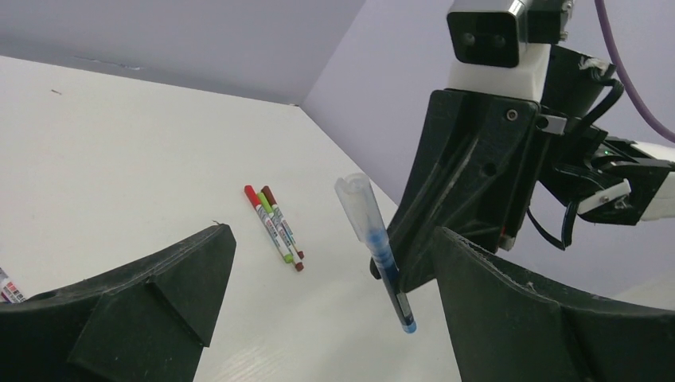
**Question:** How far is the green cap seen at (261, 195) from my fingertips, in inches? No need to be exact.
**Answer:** 15 inches

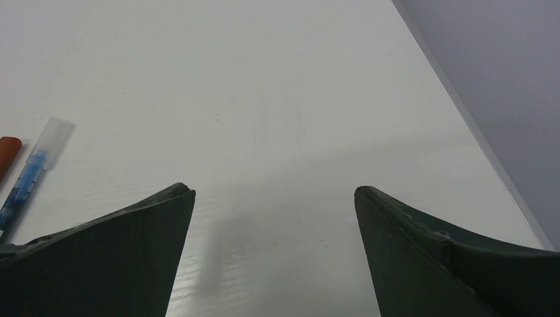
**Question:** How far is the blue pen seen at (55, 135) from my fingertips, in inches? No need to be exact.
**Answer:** 8 inches

